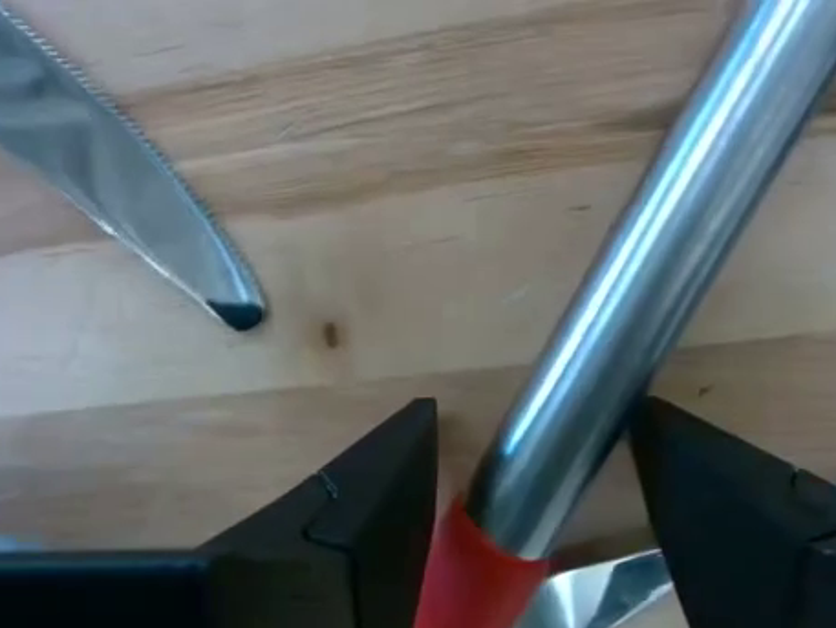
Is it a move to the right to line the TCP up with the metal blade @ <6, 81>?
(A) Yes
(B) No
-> B
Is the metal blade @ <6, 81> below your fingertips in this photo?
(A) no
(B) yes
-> A
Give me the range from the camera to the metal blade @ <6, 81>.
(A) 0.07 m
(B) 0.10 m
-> B
